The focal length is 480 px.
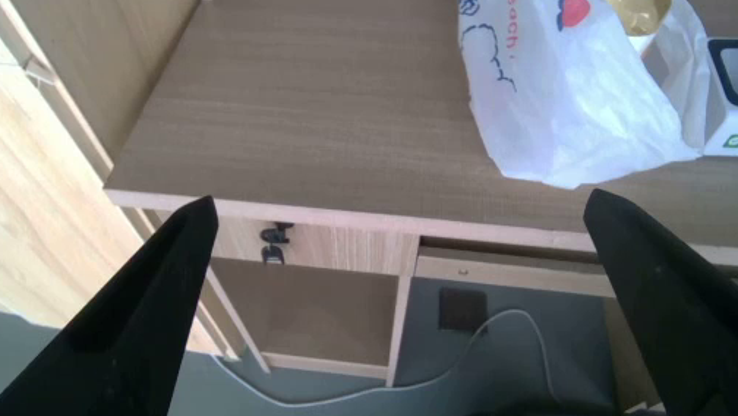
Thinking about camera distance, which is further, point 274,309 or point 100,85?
point 274,309

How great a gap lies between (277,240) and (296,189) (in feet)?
0.219

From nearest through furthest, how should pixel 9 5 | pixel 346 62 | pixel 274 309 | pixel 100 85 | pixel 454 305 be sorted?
pixel 9 5, pixel 100 85, pixel 346 62, pixel 274 309, pixel 454 305

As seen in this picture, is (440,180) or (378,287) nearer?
(440,180)

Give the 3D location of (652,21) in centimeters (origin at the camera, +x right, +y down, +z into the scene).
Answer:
(24.0, -15.9, 42.7)

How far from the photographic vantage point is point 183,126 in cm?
52.2

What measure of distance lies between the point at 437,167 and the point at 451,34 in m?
0.229

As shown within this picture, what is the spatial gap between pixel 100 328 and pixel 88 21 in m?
0.489

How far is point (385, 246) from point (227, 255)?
197mm

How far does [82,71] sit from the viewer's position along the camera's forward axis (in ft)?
1.537

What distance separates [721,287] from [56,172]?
1.989 ft

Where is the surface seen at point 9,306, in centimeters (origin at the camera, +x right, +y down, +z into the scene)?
(-75.6, 20.7, 97.2)

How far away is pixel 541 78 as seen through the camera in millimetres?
424

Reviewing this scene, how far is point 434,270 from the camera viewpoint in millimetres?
575

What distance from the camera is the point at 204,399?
1.039m

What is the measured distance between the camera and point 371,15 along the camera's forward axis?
0.655m

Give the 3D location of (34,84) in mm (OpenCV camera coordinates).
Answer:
(-299, -111, 424)

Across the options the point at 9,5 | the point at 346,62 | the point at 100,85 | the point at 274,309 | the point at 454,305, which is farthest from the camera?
the point at 454,305

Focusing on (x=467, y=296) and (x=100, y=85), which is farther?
(x=467, y=296)

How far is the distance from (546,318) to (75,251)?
100.1 cm

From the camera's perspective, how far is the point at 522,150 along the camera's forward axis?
436mm

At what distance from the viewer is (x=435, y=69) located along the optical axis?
59.1 centimetres

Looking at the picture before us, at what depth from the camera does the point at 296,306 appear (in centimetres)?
103.2
